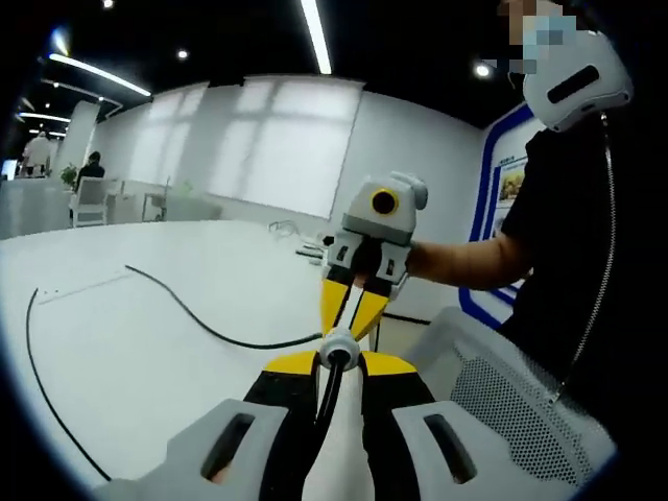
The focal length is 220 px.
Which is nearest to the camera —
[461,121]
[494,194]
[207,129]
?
[494,194]

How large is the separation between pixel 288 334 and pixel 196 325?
0.171 meters

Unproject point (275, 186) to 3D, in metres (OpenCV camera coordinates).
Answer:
(-0.739, -0.792, 2.461)

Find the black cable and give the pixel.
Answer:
(330, 397)

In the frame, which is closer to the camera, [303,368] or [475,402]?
[303,368]

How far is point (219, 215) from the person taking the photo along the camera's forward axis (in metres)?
2.558

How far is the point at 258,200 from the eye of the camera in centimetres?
250.3

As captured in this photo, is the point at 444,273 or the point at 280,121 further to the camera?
the point at 280,121

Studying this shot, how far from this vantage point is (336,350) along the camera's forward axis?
113 millimetres

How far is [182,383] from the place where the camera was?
0.183 metres

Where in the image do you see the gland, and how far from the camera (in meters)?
[339, 350], 0.113 meters

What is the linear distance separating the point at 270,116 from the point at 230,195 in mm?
1152

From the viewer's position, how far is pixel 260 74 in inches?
88.01

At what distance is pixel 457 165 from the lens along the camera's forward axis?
2213 mm

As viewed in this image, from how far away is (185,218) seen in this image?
1.383 m

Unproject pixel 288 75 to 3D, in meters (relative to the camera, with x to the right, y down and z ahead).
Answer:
(-0.664, -2.414, 2.231)

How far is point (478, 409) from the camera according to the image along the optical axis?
0.148m

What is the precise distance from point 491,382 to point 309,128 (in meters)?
2.753

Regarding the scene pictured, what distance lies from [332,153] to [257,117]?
117.2 centimetres
